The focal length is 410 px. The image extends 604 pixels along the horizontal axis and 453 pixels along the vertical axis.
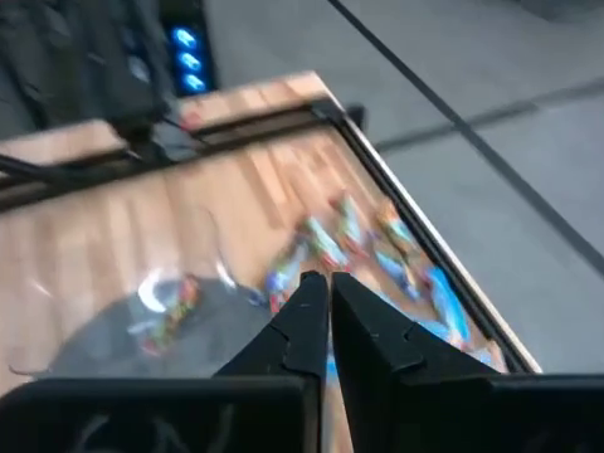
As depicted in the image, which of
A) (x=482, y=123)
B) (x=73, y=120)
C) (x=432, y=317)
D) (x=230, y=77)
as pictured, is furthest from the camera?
(x=230, y=77)

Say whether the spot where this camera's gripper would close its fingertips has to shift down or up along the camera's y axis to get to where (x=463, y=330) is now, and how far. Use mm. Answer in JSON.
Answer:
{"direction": "down", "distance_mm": 122}

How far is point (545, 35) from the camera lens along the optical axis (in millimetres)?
2787

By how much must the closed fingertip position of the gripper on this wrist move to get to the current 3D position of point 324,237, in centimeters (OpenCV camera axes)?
(2.4, -0.1, 52.9)

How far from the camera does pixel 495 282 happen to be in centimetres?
158.9

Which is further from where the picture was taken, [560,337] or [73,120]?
[73,120]

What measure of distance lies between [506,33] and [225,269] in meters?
3.000

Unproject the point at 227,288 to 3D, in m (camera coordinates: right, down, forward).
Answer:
(-0.110, 0.091, 0.600)

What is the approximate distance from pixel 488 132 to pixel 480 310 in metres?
1.828

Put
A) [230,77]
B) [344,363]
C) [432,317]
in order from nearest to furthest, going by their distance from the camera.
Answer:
1. [344,363]
2. [432,317]
3. [230,77]

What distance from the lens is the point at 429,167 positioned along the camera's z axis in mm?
1968

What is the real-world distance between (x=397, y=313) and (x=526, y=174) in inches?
85.62

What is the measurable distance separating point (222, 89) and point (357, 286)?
93.04 inches

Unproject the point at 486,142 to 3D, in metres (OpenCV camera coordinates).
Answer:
(0.938, -0.427, 2.093)

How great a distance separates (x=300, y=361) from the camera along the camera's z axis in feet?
0.204

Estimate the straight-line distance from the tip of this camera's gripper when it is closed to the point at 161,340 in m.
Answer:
0.484

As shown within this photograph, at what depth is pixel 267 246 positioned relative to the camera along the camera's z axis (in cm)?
65.0

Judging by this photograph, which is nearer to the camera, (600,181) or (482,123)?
(600,181)

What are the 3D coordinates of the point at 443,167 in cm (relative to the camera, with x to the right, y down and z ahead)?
(67.7, -28.1, 197.1)

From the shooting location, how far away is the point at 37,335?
55.2 centimetres

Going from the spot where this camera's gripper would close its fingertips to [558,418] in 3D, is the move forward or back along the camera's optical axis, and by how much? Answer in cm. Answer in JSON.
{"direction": "back", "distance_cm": 7.3}

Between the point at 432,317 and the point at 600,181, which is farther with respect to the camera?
the point at 600,181

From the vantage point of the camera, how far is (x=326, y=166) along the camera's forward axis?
0.762 meters

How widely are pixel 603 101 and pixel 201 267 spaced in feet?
8.705

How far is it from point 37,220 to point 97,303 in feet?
0.687

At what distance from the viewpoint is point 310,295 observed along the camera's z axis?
0.295 ft

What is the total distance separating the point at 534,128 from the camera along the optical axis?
85.62 inches
